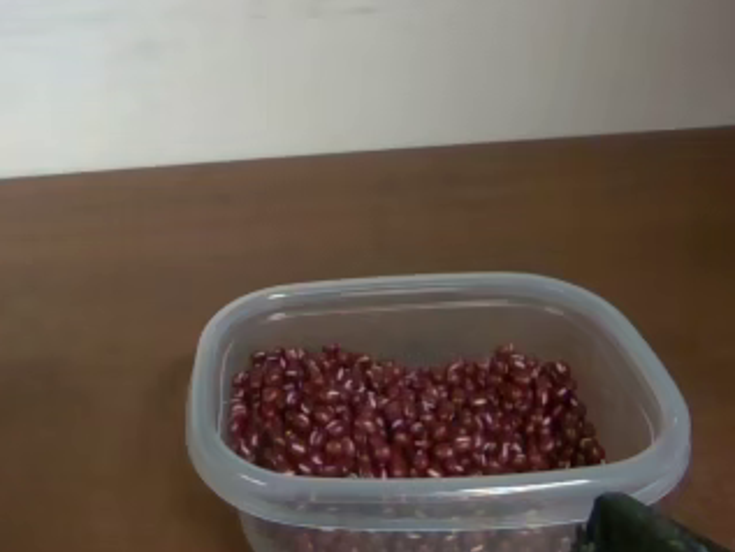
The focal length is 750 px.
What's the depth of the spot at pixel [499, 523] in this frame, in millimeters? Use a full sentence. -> The estimated depth of the spot at pixel [499, 523] from the camera is 232 mm.
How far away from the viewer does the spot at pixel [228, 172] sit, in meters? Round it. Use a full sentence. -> From where the picture was taken, the spot at pixel [228, 172] is about 0.59 m away.
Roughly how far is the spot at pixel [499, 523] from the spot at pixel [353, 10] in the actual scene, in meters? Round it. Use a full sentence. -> The distance of the spot at pixel [499, 523] from the spot at pixel [353, 10] is about 0.43 m.
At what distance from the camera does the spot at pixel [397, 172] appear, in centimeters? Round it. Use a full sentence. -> From the viewpoint of this photo, the spot at pixel [397, 172] is 59 cm away.
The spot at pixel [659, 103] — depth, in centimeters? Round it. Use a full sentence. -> From the lens, the spot at pixel [659, 103] is about 64 cm away.
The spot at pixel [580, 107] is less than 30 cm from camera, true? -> no
